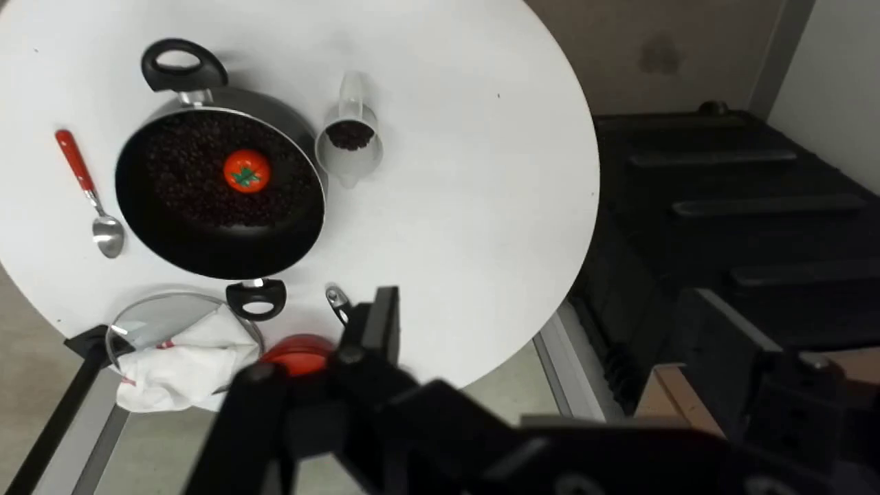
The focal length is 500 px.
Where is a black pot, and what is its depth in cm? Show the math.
Pixel: (221, 251)
Opposite edges: (161, 255), (271, 98)
Span in pixels = √((271 − 161)² + (255 − 98)²) = 192 px
True span ≈ 25.4 cm
Depth = focal length × true span ÷ span in pixels = 500 × 25.4 ÷ 192 = 66.1 cm
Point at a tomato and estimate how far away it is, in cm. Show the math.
Pixel: (245, 167)
Opposite edges: (223, 171), (270, 171)
Span in pixels = 270 − 223 = 47 px
True span ≈ 6.1 cm
Depth = focal length × true span ÷ span in pixels = 500 × 6.1 ÷ 47 = 64.9 cm
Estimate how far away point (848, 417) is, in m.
0.111
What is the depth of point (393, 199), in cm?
75.2
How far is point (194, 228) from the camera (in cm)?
73.3
